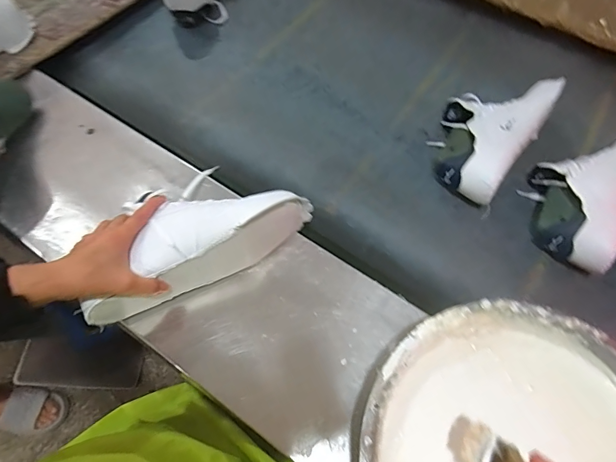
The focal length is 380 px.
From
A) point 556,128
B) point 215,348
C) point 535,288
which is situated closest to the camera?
point 215,348

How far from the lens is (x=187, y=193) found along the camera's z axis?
0.590 metres

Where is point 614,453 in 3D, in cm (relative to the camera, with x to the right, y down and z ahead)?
(31.0, 22.5, 38.9)

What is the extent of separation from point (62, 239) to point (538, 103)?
0.767 m

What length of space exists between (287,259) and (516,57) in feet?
2.210

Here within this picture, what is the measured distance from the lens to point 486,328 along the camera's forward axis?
0.432 metres

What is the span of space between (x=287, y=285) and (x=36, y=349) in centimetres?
102.8

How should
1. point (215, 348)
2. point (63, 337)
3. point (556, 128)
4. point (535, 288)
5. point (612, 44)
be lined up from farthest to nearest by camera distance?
point (63, 337), point (612, 44), point (556, 128), point (535, 288), point (215, 348)

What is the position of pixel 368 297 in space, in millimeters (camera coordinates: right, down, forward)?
(82, 90, 516)

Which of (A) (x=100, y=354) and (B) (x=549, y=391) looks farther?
(A) (x=100, y=354)

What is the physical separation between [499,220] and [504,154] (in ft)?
0.388

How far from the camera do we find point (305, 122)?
0.710 m

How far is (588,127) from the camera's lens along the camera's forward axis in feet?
2.379

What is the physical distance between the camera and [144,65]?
768 mm

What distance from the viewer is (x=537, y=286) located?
568 mm

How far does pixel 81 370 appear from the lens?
1.198 m

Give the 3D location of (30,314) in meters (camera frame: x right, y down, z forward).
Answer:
(-0.809, 0.243, 1.121)

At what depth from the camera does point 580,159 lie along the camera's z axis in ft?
2.008

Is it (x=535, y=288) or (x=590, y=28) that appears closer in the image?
(x=535, y=288)

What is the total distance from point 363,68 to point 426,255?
418 millimetres

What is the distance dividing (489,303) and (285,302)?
250 millimetres

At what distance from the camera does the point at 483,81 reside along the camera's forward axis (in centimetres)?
78.0

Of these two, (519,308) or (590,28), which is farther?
(590,28)
